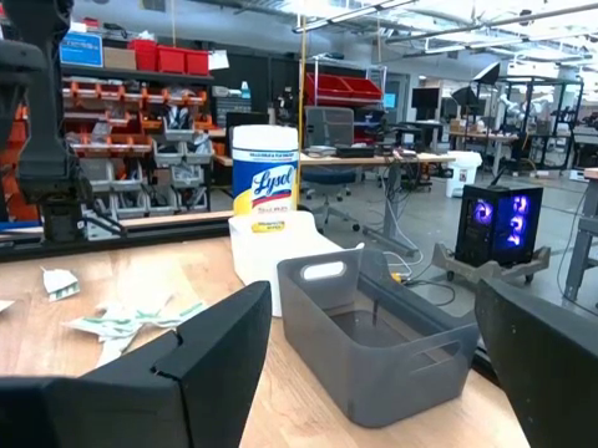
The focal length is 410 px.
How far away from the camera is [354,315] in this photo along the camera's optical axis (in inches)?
19.55

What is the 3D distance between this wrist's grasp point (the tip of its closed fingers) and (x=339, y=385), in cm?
25.2

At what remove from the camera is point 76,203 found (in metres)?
0.670

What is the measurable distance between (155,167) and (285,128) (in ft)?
5.983

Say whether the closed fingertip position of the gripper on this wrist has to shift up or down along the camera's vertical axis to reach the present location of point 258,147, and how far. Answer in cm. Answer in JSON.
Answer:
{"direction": "up", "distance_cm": 13.9}

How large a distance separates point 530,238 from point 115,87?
2.598m

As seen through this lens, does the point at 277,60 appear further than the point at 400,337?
Yes

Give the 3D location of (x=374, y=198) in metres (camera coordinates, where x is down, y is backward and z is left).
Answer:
(-0.285, -4.424, -0.851)

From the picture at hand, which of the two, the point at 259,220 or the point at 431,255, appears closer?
the point at 259,220

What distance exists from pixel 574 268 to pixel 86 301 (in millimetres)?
2530

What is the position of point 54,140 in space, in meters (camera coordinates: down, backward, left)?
(-0.126, -0.631, 0.366)

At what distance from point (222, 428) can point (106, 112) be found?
243.1 cm

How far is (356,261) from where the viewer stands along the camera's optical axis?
49.0 centimetres

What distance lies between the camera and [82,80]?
6.886 ft

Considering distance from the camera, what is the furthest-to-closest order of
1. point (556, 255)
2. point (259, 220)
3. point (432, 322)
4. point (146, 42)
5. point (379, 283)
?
point (556, 255)
point (146, 42)
point (259, 220)
point (379, 283)
point (432, 322)

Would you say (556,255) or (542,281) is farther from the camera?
(556,255)

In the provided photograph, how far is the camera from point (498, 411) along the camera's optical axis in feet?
1.101

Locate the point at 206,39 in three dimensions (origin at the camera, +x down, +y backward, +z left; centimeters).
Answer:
(-237.0, -523.1, 117.5)

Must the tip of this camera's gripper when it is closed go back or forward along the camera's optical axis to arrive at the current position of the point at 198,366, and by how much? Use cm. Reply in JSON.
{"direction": "back", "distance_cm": 4.4}

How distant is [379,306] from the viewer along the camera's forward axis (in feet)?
1.597

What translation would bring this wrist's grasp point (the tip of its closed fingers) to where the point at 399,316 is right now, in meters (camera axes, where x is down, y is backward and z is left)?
(0.090, -0.353, -0.099)

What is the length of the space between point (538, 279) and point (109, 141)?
108.65 inches

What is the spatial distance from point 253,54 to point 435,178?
9.332 ft

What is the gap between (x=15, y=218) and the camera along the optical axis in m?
2.552

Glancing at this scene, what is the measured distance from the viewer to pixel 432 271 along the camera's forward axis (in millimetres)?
2642

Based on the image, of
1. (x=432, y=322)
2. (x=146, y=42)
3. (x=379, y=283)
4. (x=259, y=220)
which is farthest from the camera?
(x=146, y=42)

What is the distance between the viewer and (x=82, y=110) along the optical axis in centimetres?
217.9
